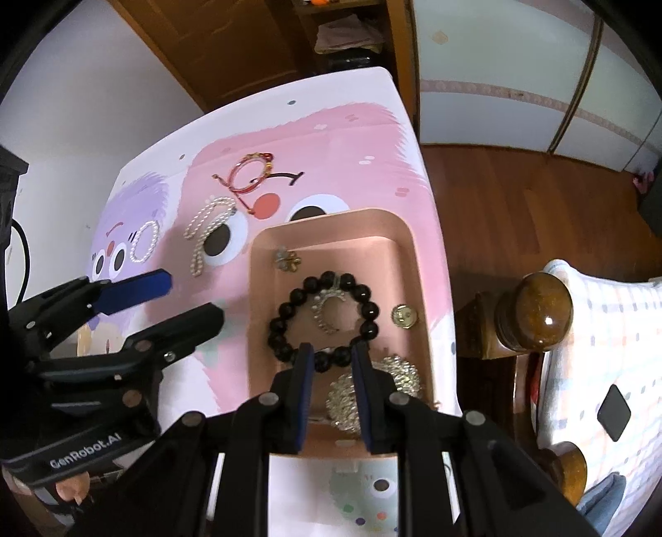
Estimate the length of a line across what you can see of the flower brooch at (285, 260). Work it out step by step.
Physical span ≈ 2.4 cm
Endpoints: (275, 257), (299, 264)
Span in the image = √((299 − 275)² + (264 − 257)²) = 25 px
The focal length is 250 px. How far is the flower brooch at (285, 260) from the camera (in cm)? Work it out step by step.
Depth = focal length × physical span / span in the image = 250 × 2.4 / 25 = 24.0 cm
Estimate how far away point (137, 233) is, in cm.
32.7
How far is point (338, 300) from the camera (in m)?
0.212
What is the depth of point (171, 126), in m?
1.074
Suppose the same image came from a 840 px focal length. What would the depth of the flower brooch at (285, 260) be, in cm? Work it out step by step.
Depth = focal length × physical span / span in the image = 840 × 2.4 / 25 = 80.6 cm
